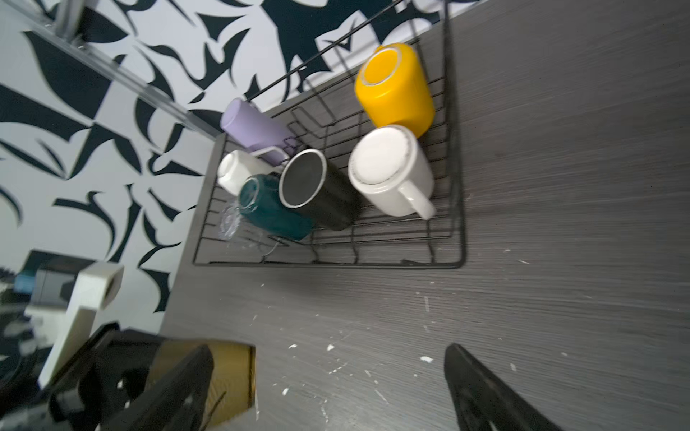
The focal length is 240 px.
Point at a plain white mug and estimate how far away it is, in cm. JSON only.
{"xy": [389, 169], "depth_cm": 26.1}
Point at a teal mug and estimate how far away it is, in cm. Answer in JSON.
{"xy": [262, 208], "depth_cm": 34.0}
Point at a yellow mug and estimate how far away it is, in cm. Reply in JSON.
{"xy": [391, 88], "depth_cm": 28.4}
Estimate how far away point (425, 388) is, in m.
0.273
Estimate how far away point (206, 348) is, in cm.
8.6
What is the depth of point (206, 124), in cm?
82.5
